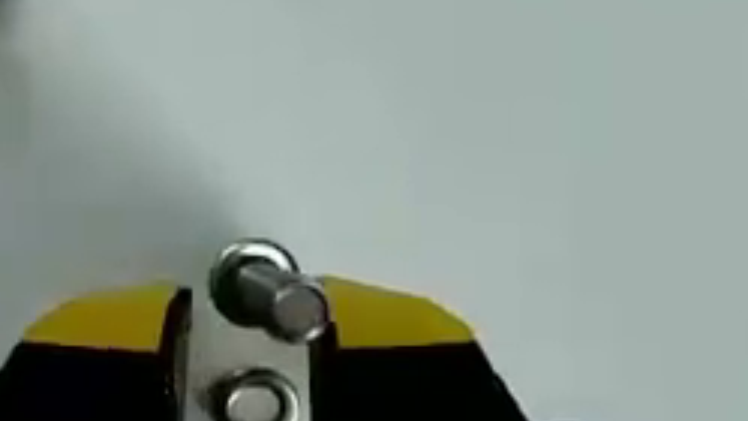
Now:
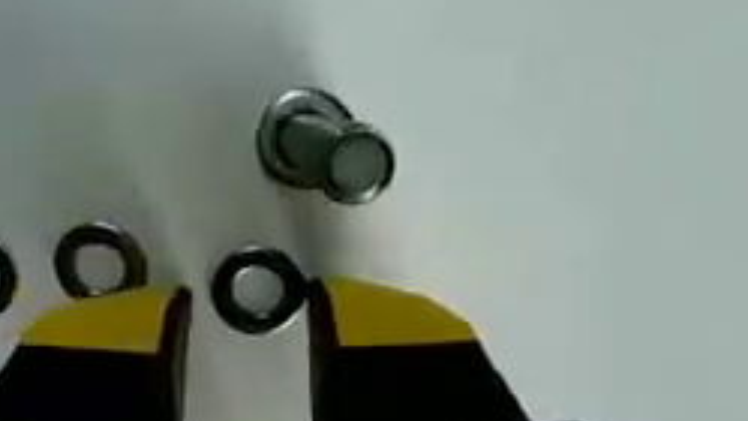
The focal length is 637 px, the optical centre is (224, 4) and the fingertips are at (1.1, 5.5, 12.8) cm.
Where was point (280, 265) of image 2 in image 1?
[272, 382]
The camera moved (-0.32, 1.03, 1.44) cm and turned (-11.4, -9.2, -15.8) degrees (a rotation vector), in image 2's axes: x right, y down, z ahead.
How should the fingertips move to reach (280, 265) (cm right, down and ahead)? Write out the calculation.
Match in image 1: (272, 382)
Lens distortion: too large to triangulate
Estimated depth ≈ 12.2 cm
Right of the camera ≈ 1.2 cm
Down from the camera ≈ 5.3 cm
Offset = (right, down, depth) - fingertips = (1.2, 5.3, 12.2) - (1.1, 5.5, 12.8) = (0.1, -0.2, -0.6) cm
Between the fingers? yes
